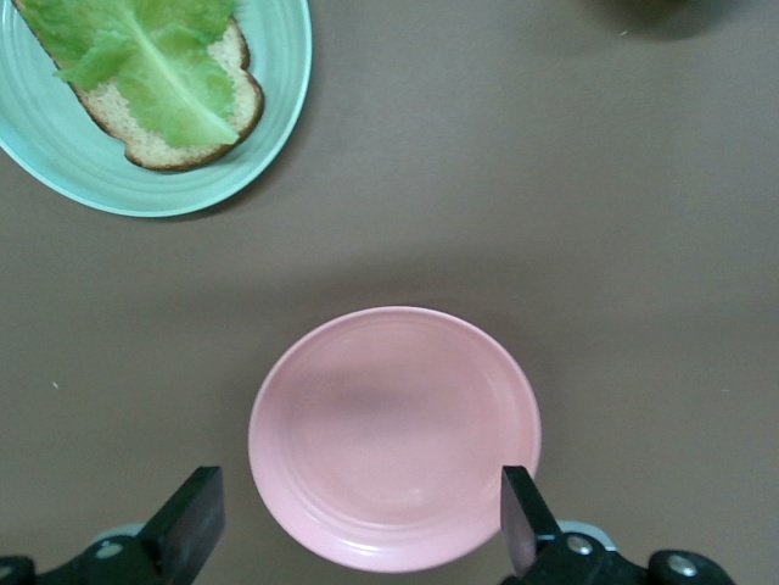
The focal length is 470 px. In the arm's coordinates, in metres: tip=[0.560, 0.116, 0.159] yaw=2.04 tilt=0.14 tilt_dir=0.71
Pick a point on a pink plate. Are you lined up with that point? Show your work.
Pink plate: pixel (390, 427)
Spot straight below the gripper: (370, 334)
Gap right in the picture ≈ 0.012 m
Gap up in the picture ≈ -0.071 m
Picture right, in the arm's axes = (cos(yaw), sin(yaw)) = (cos(2.04), sin(2.04)) = (-0.452, 0.892)
Picture up, in the arm's axes = (-sin(yaw), cos(yaw)) = (-0.892, -0.452)
Move = gap right × picture right + gap up × picture up = 0.012 × (-0.452, 0.892) + (-0.071) × (-0.892, -0.452) = (0.058, 0.043) m
Goal = tip + move = (0.560, 0.116) + (0.058, 0.043) = (0.618, 0.159) m
Distance to move = √(0.058² + 0.043²) = 0.072 m
Lined up (within 0.02 m)? 0.072 ≥ 0.02, so no
